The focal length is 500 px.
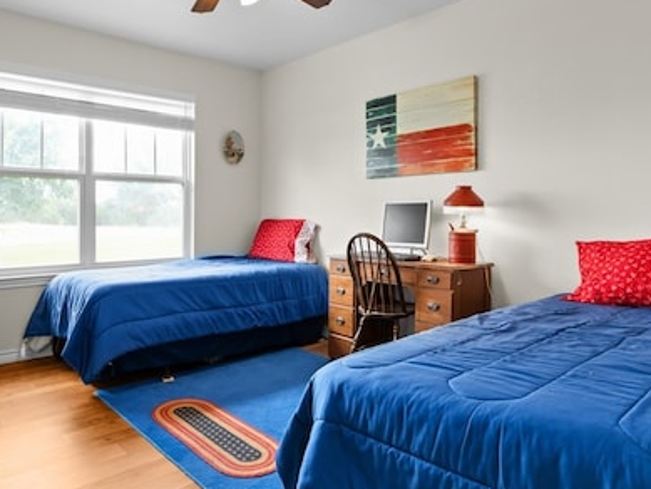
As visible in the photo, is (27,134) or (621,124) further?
(27,134)

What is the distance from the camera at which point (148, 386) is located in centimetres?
300

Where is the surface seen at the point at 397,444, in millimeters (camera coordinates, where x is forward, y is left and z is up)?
(1280, -172, -488)

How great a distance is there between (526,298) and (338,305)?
121 centimetres

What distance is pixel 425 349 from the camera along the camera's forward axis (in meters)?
1.65

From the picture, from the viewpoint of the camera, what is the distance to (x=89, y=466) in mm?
2081

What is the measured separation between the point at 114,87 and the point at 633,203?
362 cm

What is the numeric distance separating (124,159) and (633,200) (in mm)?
3552

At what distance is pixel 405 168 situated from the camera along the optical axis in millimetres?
3713

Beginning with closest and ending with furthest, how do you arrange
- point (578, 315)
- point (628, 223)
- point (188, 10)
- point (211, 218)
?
point (578, 315) < point (628, 223) < point (188, 10) < point (211, 218)

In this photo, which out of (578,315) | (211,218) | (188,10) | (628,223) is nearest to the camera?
(578,315)

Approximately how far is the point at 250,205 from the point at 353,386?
3.67 metres

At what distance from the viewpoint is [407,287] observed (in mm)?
3357

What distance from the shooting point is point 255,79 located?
486cm

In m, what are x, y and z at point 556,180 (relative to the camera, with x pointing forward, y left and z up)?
(3.01, -1.33, 0.38)

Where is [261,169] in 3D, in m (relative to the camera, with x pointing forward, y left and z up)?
(4.95, 0.65, 0.76)

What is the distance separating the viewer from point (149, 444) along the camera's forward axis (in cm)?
229

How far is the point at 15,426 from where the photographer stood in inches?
95.9

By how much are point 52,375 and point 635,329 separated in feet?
10.6

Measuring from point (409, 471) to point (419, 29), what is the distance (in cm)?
318

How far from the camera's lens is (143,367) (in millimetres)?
3178

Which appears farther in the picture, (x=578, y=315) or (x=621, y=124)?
(x=621, y=124)

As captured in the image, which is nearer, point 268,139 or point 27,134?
point 27,134
